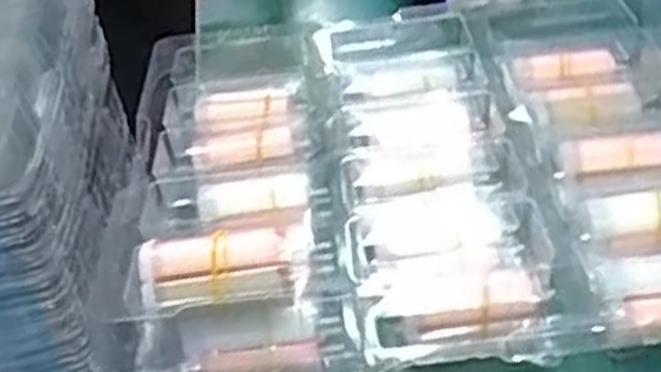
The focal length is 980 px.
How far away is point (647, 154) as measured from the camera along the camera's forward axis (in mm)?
516

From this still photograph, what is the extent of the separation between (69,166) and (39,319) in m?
0.098

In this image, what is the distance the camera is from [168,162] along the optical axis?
55.1cm

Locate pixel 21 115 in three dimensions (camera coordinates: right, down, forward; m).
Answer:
(-0.171, -0.039, 0.536)

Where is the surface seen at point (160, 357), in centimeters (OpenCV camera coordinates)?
(-7.4, 7.5, 42.4)

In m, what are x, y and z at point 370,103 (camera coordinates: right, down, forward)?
(0.024, -0.049, 0.581)

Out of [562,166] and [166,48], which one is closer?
[562,166]

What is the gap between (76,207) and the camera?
62.1cm

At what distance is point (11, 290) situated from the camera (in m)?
0.568

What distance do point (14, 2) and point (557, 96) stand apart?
1.135ft

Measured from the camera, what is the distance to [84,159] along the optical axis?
0.654m

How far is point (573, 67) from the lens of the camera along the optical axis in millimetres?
587

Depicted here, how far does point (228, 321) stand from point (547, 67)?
0.276 meters

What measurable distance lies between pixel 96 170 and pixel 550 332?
37.5 centimetres

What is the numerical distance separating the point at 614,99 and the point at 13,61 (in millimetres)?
364

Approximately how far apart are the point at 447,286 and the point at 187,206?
0.140m

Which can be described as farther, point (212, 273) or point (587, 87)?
point (587, 87)

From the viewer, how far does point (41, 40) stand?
23.74 inches

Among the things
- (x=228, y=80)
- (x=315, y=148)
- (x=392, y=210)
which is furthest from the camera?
(x=228, y=80)

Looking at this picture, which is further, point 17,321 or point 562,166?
point 17,321

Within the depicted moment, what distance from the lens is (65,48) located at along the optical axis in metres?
0.638

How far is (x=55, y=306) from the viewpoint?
583 millimetres

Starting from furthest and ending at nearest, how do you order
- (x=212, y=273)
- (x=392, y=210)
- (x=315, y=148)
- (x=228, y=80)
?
(x=228, y=80), (x=315, y=148), (x=392, y=210), (x=212, y=273)
